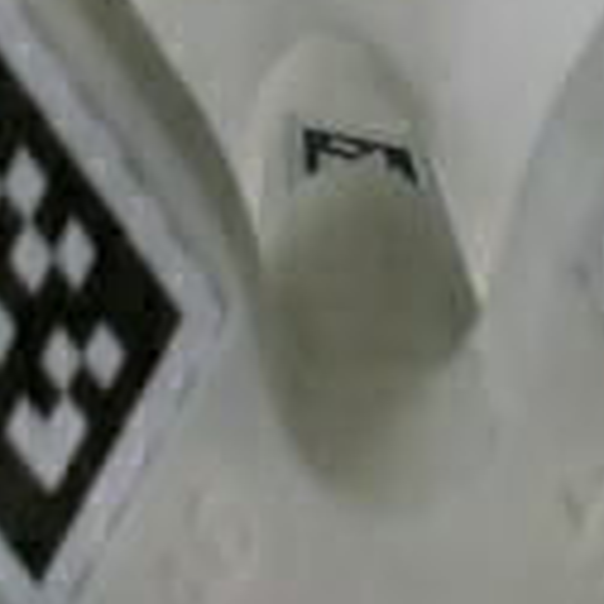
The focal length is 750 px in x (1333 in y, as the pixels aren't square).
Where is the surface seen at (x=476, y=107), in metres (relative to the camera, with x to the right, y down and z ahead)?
(0.040, -0.025, 0.170)

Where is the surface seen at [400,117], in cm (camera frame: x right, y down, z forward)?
(2.2, -2.3, 16.8)

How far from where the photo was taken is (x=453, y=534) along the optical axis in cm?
6.5

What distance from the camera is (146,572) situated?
0.06 metres

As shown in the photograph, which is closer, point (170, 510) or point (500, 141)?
point (170, 510)

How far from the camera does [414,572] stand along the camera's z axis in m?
0.07

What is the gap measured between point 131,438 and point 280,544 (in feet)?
0.04

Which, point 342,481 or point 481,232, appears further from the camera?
point 481,232

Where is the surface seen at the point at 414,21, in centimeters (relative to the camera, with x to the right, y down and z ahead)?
(2.5, -3.5, 16.6)

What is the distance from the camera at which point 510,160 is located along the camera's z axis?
0.569 ft

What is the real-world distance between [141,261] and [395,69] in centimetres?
11.8

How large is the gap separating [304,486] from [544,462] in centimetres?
2.0

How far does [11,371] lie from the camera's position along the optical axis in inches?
2.37

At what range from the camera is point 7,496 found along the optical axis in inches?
2.42

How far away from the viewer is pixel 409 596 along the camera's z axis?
0.217ft

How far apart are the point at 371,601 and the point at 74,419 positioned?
0.087 ft

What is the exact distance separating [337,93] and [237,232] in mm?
104

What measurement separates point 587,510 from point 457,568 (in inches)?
0.44

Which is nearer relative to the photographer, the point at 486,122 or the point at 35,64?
the point at 35,64

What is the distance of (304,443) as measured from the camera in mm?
65

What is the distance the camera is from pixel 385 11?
166 millimetres
